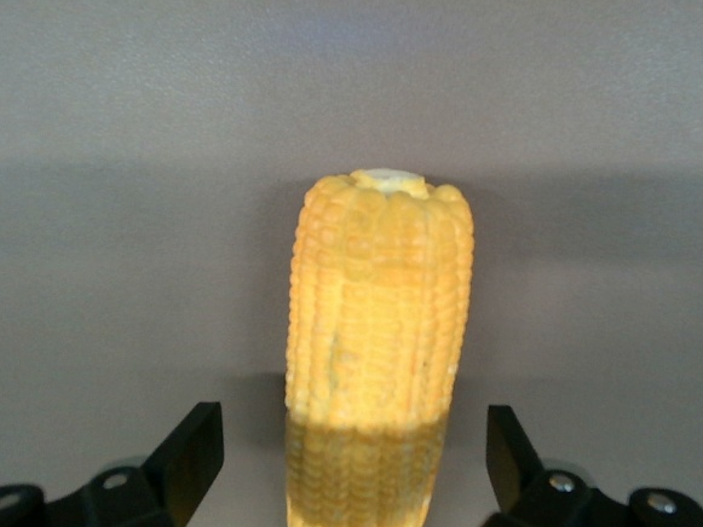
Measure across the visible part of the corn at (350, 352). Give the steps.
Physical size ≈ 4.8 cm
Edges: (287, 349), (458, 358)
Size in the image = sqrt((458 - 287)^2 + (358 - 349)^2) = 171 px
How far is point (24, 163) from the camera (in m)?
0.155
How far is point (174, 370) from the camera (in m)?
0.170
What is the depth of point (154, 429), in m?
0.177
